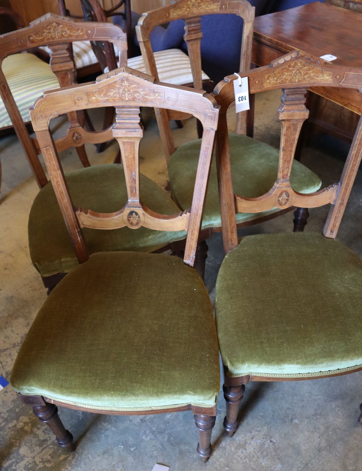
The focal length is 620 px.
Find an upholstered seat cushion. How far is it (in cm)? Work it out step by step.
Location: (123, 337)
Opposite edges: (19, 353), (214, 324)
Apparent size = sqrt((214 - 19)^2 + (353 - 324)^2) = 197 px
True size ≈ 45.7 cm
Distance from the camera = focal length * true size / apparent size = 620 * 45.7 / 197 = 143.8 cm
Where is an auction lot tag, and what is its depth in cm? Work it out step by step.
Location: (241, 94)
Opposite edges: (238, 74), (242, 111)
Apparent size = sqrt((242 - 238)^2 + (111 - 74)^2) = 37 px
True size ≈ 8.7 cm
Distance from the camera = focal length * true size / apparent size = 620 * 8.7 / 37 = 145.8 cm
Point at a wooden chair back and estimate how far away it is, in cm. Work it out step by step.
Location: (129, 139)
Opposite edges: (98, 77), (188, 263)
Apparent size = sqrt((188 - 98)^2 + (263 - 77)^2) = 207 px
True size ≈ 48.7 cm
Distance from the camera = focal length * true size / apparent size = 620 * 48.7 / 207 = 145.9 cm
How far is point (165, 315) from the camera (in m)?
1.48
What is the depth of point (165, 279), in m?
1.57
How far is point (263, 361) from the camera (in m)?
1.42
